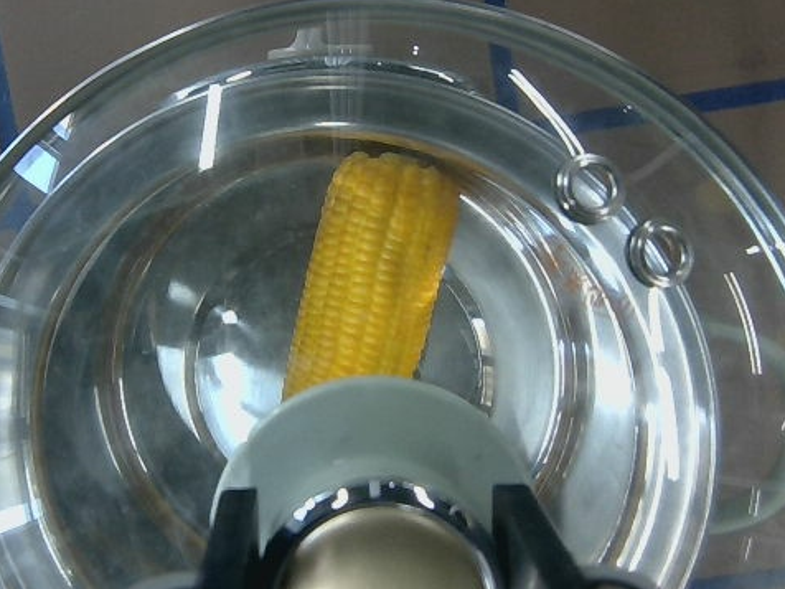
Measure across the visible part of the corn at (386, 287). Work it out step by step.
True span: about 4.8 cm
Opposite edges: (309, 268), (434, 299)
Apparent span = sqrt((434 - 309)^2 + (299 - 268)^2) = 129 px
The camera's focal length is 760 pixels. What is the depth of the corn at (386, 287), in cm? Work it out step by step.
Distance = focal length * true span / apparent span = 760 * 4.8 / 129 = 28.3 cm
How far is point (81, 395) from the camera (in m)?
0.271
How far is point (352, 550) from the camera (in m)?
0.135
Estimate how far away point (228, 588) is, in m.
0.118
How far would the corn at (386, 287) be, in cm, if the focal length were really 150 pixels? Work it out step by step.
Distance = focal length * true span / apparent span = 150 * 4.8 / 129 = 5.6 cm
